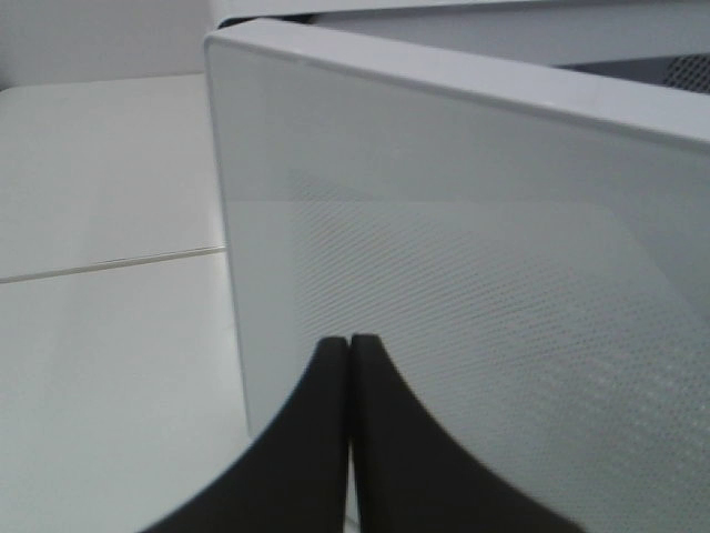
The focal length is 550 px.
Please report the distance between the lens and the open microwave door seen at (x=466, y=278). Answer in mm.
From where the picture was taken, the open microwave door seen at (x=466, y=278) is about 175 millimeters away.
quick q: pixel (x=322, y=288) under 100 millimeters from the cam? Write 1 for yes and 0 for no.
0
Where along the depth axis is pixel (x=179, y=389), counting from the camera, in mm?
Pixel (x=179, y=389) sits 392 millimeters from the camera.
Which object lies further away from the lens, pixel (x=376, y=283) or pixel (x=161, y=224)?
Given pixel (x=376, y=283) and pixel (x=161, y=224), the farther one from the lens is pixel (x=161, y=224).
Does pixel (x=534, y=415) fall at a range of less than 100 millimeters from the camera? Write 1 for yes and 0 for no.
0
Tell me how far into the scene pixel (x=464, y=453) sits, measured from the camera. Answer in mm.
Along the camera's viewing axis, pixel (x=464, y=453) is 75 millimeters out.
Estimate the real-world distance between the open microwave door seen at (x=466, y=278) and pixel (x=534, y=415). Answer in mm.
The 3D distance between the open microwave door seen at (x=466, y=278) and pixel (x=534, y=415) comes to 52 millimeters.
